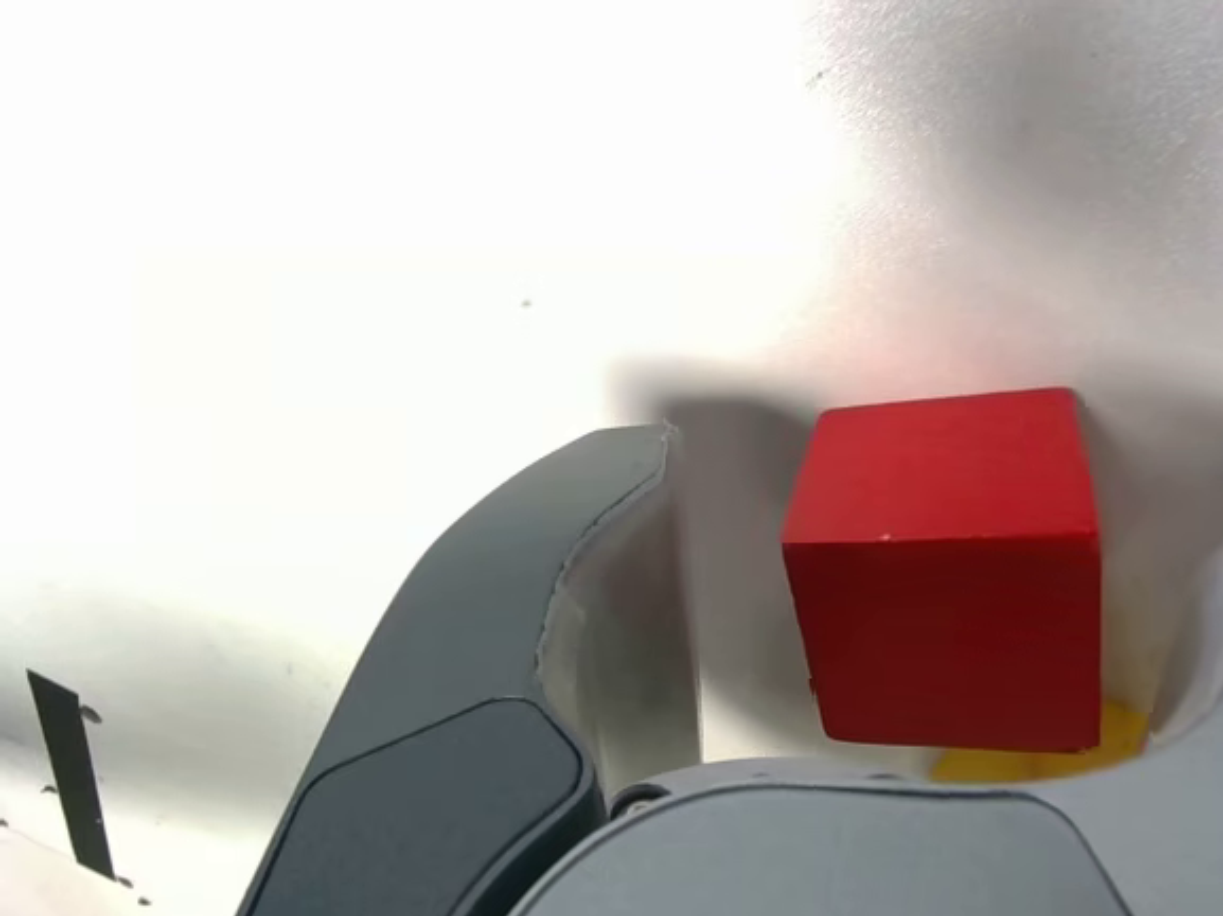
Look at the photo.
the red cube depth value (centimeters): 11
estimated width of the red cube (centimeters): 4
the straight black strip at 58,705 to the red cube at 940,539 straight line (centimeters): 32
